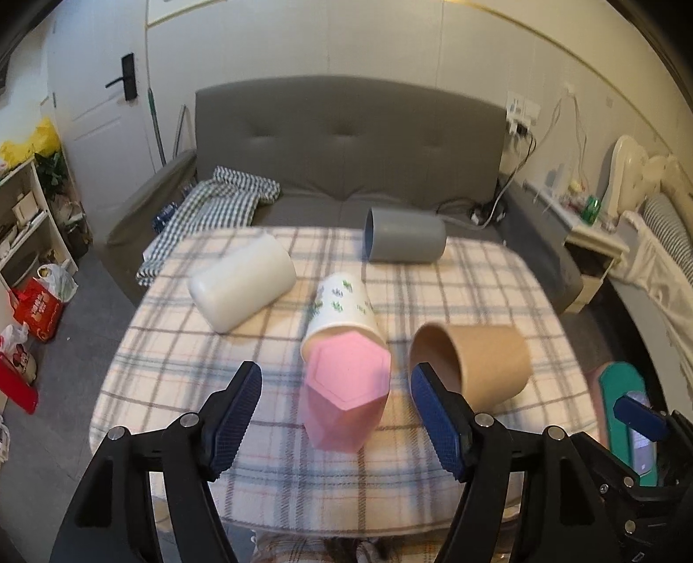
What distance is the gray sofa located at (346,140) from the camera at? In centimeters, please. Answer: 83.6
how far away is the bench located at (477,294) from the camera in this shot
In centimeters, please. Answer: 33.9
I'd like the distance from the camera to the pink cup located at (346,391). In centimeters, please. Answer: 13.7
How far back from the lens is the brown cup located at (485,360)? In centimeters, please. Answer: 17.4
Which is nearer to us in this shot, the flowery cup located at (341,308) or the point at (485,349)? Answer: point at (485,349)
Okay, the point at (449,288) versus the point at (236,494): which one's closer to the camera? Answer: point at (236,494)
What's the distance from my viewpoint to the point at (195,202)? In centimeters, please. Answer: 73.8
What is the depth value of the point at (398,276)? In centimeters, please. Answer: 35.3
